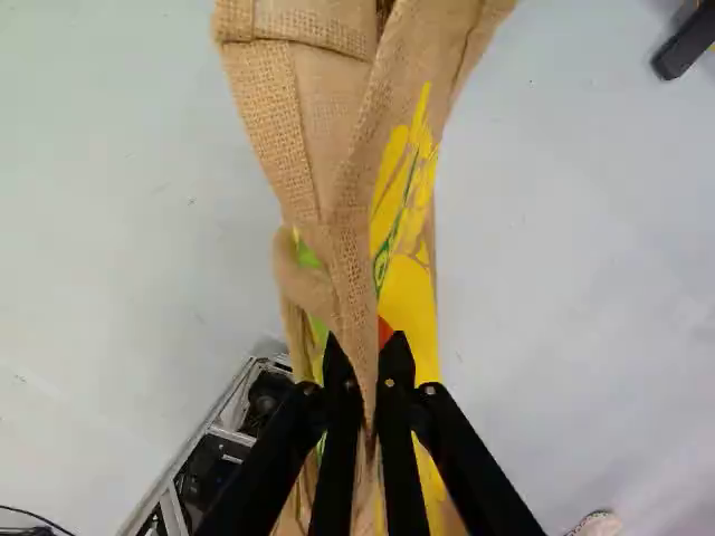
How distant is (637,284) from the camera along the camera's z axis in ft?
2.293

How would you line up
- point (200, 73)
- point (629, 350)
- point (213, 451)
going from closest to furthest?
point (213, 451), point (200, 73), point (629, 350)

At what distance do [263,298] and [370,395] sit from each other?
0.646 m

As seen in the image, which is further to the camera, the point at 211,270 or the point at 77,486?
the point at 77,486

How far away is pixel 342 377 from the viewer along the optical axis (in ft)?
0.422

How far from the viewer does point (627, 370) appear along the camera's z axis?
0.776 meters

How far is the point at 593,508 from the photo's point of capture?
0.950 metres

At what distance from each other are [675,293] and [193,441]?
116.5 centimetres

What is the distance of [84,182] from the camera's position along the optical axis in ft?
2.048

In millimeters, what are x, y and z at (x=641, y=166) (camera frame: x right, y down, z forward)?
(644, -266, 615)

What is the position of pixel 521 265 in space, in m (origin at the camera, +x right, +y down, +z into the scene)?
(0.390, -0.036, 0.686)

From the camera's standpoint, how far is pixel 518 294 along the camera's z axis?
27.91 inches

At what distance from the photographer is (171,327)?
2.403 feet

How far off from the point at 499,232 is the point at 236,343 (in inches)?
29.91

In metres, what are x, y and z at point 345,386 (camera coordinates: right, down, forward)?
(-0.011, 0.051, 0.126)

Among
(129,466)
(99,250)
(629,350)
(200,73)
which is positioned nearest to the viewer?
(200,73)

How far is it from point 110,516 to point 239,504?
1.470 m

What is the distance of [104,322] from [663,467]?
1.850 metres

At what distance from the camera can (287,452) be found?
102 millimetres

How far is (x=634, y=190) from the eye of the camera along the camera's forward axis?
0.631m

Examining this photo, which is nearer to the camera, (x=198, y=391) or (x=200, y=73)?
(x=200, y=73)

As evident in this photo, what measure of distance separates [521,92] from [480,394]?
786 millimetres

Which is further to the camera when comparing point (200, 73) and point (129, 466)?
point (129, 466)
